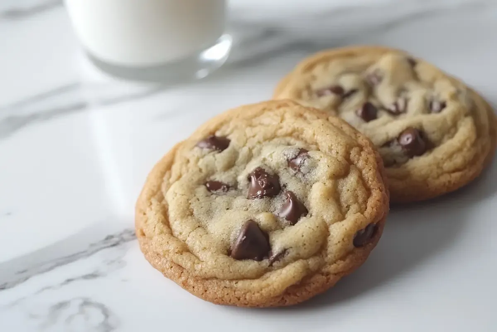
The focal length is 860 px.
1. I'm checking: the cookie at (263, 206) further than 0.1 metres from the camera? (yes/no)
Yes.
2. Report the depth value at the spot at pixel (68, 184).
0.318 metres.
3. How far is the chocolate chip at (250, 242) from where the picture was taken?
0.266 metres.
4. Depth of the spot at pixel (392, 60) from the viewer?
0.333 metres.
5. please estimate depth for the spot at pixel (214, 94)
0.355 metres.
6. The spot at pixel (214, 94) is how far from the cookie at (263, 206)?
0.091 metres.
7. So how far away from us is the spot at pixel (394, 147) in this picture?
0.302 metres.
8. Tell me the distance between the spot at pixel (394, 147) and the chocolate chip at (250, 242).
0.069 metres.
